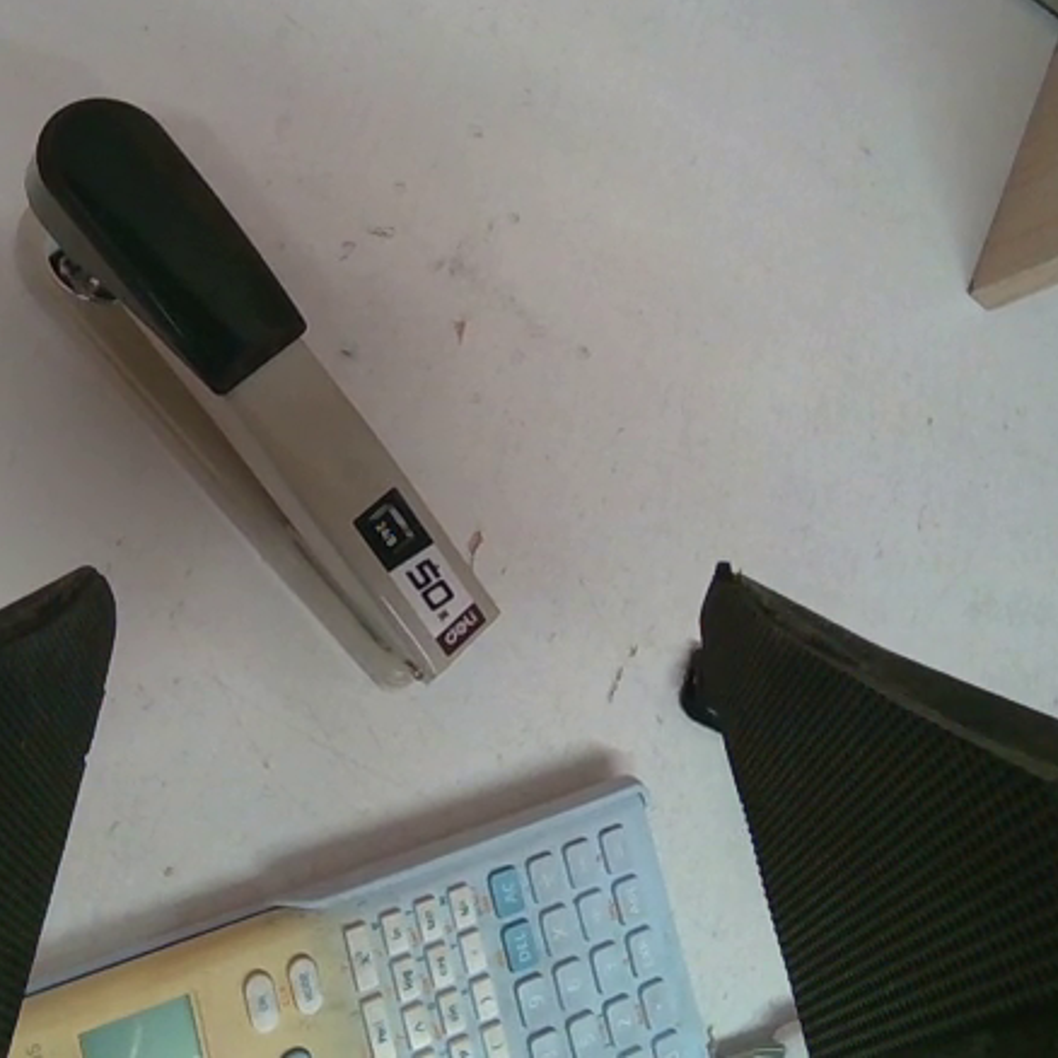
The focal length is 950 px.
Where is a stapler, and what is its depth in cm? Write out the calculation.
Position in the image: (134, 250)
Edges: (40, 136), (456, 656)
Size in the image = sqrt((456 - 40)^2 + (656 - 136)^2) = 666 px
True size ≈ 14.1 cm
Distance = focal length * true size / size in the image = 950 * 14.1 / 666 = 20.1 cm
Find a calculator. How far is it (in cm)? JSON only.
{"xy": [520, 938], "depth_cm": 22.8}
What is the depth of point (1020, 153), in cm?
36.7
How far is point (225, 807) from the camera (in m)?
0.227
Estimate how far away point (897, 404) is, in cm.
32.4
